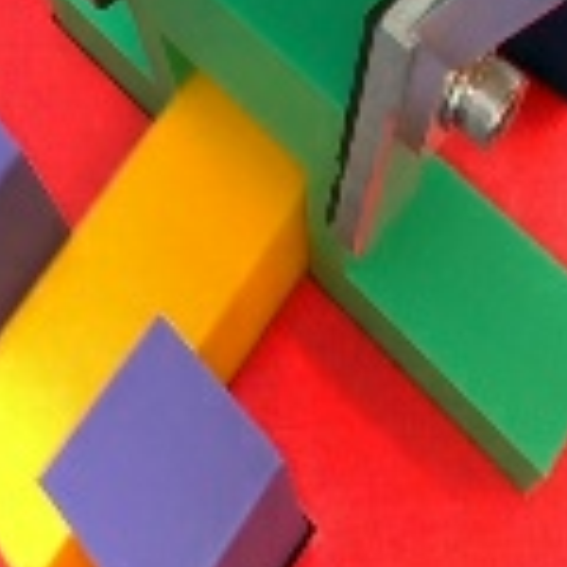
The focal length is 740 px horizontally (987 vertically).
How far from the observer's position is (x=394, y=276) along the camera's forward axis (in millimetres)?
180

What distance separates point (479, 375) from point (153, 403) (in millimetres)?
81

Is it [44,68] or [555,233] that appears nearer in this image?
[555,233]

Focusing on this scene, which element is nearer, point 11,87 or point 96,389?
point 96,389

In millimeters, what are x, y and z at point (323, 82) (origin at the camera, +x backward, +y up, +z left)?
(-129, 26, -7)

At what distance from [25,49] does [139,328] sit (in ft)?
0.318

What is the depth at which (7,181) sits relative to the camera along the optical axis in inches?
5.67

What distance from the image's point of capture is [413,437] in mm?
174

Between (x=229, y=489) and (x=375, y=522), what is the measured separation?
0.193ft

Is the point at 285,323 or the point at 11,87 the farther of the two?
the point at 11,87

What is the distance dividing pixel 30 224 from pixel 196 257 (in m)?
0.037

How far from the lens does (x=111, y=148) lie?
0.203 metres

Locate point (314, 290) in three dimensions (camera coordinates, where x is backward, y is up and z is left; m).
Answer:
(-0.186, -0.001, -0.007)

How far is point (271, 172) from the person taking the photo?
0.540ft

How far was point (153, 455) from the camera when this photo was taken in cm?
12.2

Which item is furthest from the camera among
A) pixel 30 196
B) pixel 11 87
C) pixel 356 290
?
pixel 11 87

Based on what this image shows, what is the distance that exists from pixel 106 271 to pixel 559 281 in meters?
0.103

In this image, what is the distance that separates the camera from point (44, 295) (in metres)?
0.162

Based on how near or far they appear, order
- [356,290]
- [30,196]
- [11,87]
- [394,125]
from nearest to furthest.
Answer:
1. [394,125]
2. [30,196]
3. [356,290]
4. [11,87]

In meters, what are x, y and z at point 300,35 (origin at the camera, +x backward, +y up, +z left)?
(-0.132, 0.033, -0.003)

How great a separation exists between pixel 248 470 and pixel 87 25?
0.127 meters

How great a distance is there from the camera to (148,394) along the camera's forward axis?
0.411 ft

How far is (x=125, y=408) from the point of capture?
125 millimetres
